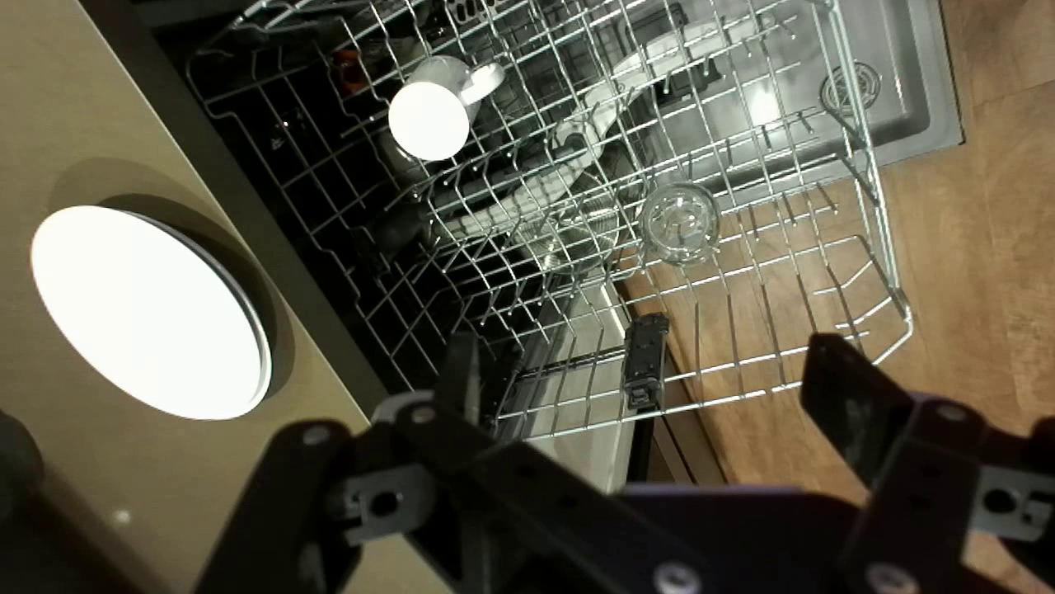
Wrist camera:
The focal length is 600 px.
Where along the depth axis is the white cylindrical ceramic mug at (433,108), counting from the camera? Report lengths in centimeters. ~60.0 cm
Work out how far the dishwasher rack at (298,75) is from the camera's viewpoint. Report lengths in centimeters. ~71.0 cm
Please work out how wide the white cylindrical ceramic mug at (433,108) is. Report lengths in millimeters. ~72 mm
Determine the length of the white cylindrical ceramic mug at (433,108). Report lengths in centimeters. ~11.6 cm
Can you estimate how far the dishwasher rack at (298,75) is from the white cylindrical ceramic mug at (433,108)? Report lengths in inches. ~8.7 in
